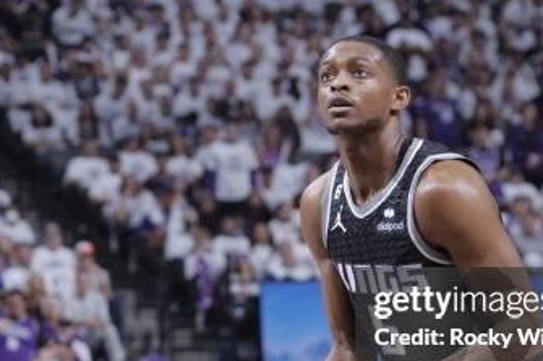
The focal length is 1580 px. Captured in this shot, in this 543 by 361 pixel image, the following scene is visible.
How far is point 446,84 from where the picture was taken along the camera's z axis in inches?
699

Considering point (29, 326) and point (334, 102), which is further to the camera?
point (29, 326)

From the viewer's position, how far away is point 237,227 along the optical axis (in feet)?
49.3

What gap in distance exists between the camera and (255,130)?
1692 centimetres

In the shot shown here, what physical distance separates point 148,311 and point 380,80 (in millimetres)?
10123

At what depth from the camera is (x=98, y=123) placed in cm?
1679

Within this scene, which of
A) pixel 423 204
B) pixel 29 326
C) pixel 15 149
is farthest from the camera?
pixel 15 149

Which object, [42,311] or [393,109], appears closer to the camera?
[393,109]

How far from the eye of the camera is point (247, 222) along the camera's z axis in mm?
15612

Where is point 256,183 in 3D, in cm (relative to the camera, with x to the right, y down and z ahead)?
(-15, 3, 1595)

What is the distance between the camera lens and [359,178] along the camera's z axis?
5.36 metres

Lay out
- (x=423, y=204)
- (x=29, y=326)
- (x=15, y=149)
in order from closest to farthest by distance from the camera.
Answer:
(x=423, y=204), (x=29, y=326), (x=15, y=149)

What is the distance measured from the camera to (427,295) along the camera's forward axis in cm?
520

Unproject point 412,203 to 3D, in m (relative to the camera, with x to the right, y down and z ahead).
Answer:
(0.46, 0.07, 5.13)

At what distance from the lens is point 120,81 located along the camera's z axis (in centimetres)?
1712

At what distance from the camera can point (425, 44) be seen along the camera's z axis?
18.6 metres

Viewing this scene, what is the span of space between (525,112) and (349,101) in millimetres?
12567

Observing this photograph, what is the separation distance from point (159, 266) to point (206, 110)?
93.9 inches

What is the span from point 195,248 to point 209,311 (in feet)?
1.98

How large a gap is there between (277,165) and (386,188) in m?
11.0

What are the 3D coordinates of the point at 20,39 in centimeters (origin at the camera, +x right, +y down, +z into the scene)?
(-283, -159, 1789)

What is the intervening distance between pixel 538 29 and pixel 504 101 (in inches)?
71.5

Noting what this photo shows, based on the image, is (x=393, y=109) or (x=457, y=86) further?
(x=457, y=86)
